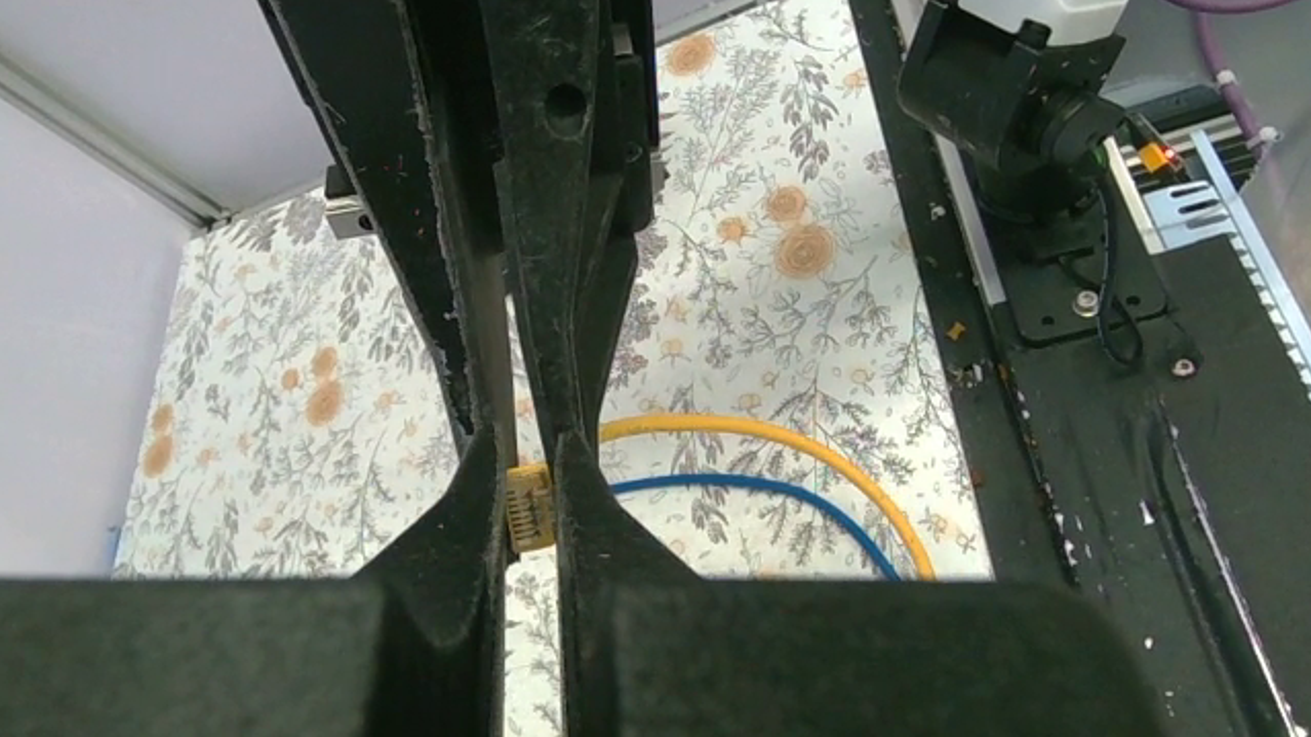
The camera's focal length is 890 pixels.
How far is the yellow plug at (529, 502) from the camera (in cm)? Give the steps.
Actual size ≈ 1.2 cm
Edges: (526, 464), (533, 552)
Size in the image = √((533 − 526)² + (552 − 464)²) = 88 px
Depth = focal length × actual size / size in the image = 890 × 1.2 / 88 = 12.1 cm
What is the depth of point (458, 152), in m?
0.155
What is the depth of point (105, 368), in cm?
83.6
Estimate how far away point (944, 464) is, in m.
0.474
